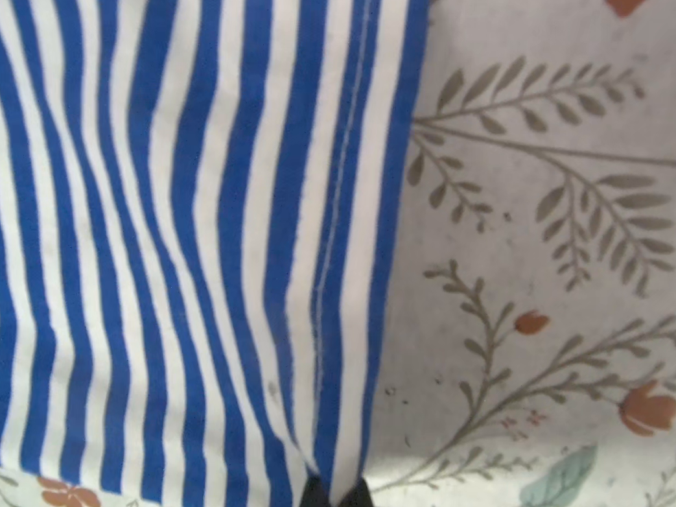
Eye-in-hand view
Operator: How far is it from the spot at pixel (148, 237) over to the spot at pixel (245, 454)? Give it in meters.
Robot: about 0.057 meters
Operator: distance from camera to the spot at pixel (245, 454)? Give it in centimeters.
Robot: about 11.2 centimeters
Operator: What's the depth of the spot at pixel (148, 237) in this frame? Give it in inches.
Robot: about 3.8 inches
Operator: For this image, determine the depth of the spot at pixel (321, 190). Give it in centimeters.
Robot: about 9.0 centimeters
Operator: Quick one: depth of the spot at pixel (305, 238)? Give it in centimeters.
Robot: about 9.3 centimeters
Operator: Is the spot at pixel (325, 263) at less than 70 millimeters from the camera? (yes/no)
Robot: no
